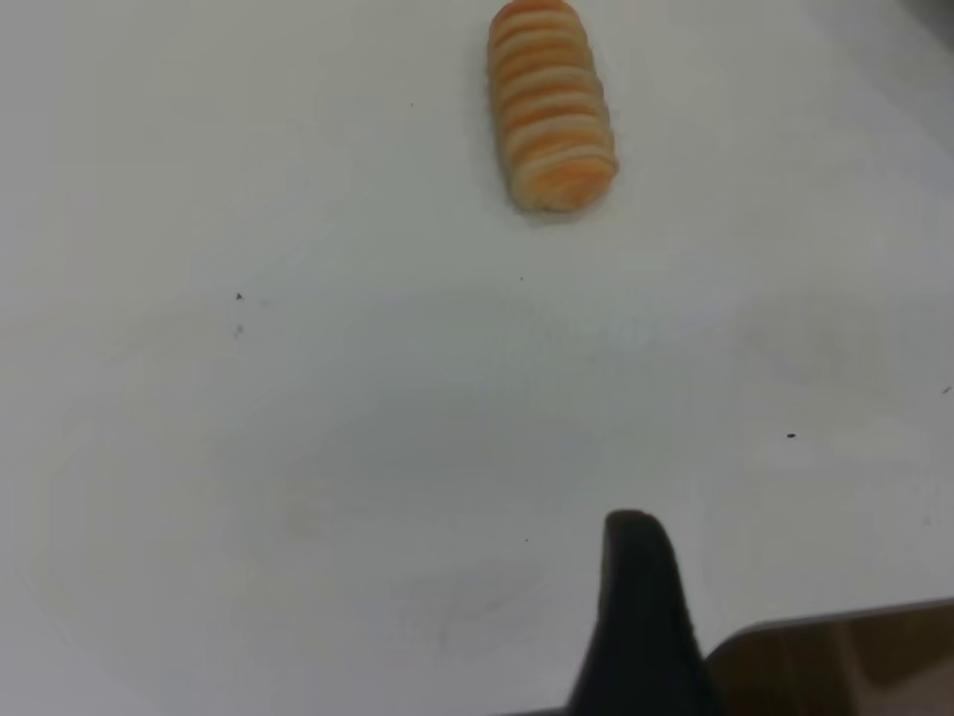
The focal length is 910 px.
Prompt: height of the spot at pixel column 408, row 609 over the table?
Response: 0.000 m

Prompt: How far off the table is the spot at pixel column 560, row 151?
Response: 0.040 m

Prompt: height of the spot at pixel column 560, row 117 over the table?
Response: 0.041 m

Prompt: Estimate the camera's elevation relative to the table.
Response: 0.429 m

